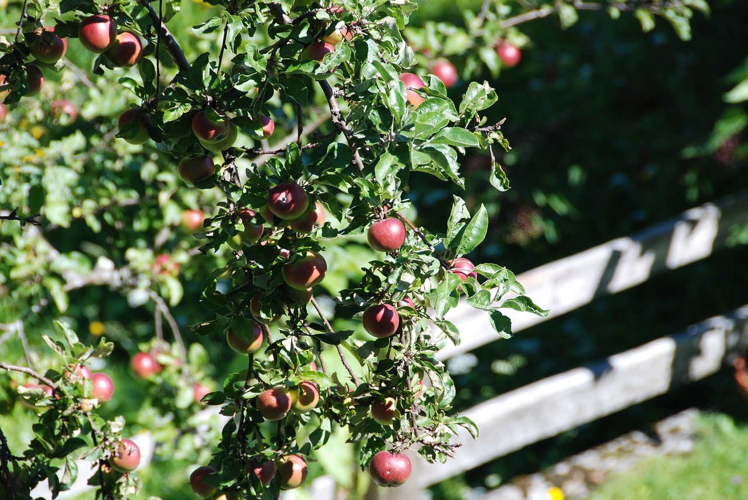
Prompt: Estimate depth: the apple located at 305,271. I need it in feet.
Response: 5 feet

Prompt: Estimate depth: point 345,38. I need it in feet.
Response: 5 feet

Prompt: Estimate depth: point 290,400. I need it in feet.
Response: 6 feet

